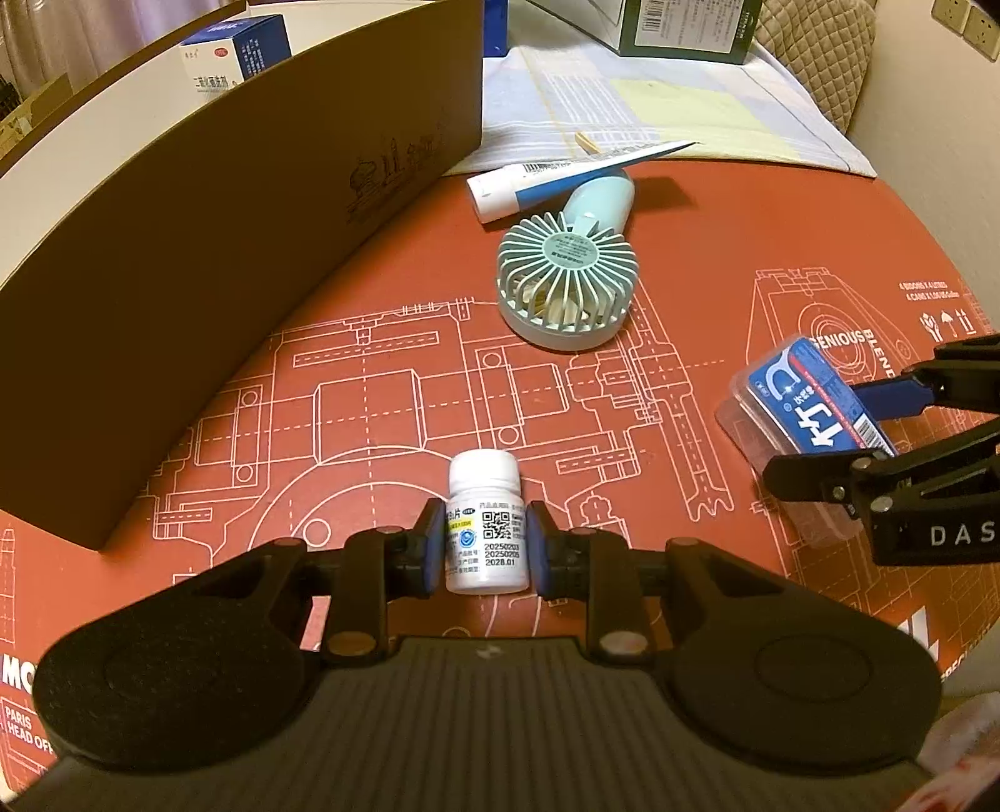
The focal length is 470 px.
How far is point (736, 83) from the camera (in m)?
0.389
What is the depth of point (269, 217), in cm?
17.4
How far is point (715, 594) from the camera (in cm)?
6.9
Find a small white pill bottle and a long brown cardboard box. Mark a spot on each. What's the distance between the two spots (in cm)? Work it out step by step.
Small white pill bottle: pixel (486, 531), depth ≈ 13.8 cm
Long brown cardboard box: pixel (207, 249), depth ≈ 15.2 cm
Difference across the image ≈ 14.8 cm
Depth difference = 15.2 − 13.8 = 1.4 cm
Total distance = √(difference across the image² + depth difference²) = √(14.8² + 1.4²) = 14.9 cm
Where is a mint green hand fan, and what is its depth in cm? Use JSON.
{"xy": [565, 275], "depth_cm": 18.9}
